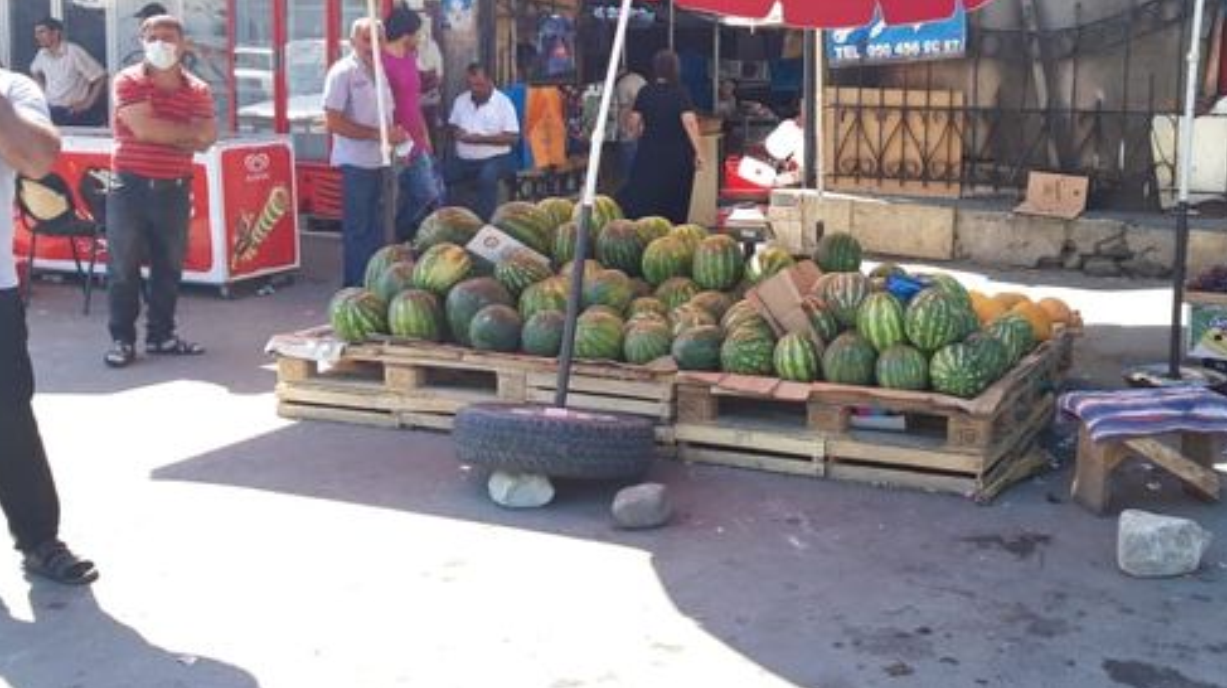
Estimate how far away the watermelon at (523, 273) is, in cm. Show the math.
Edges: (501, 284), (546, 258)
Physical span: about 25.1 cm
Span in pixels = sqrt((546 - 501)^2 + (284 - 258)^2) = 52 px
Focal length: about 1490 px
Distance from the camera = focal length * physical span / span in pixels = 1490 * 25.1 / 52 = 719.2 cm
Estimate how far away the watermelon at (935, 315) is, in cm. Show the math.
Edges: (903, 316), (975, 316)
Physical span: about 30.5 cm
Span in pixels = 975 - 903 = 72 px
Distance from the camera = focal length * physical span / span in pixels = 1490 * 30.5 / 72 = 631.2 cm
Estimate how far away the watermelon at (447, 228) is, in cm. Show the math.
Edges: (415, 230), (484, 223)
Physical span: about 34.8 cm
Span in pixels = sqrt((484 - 415)^2 + (230 - 223)^2) = 69 px
Distance from the camera = focal length * physical span / span in pixels = 1490 * 34.8 / 69 = 751.5 cm
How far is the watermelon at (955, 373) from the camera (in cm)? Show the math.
Edges: (929, 381), (990, 381)
Physical span: about 25.0 cm
Span in pixels = 990 - 929 = 61 px
Distance from the camera = focal length * physical span / span in pixels = 1490 * 25.0 / 61 = 610.7 cm
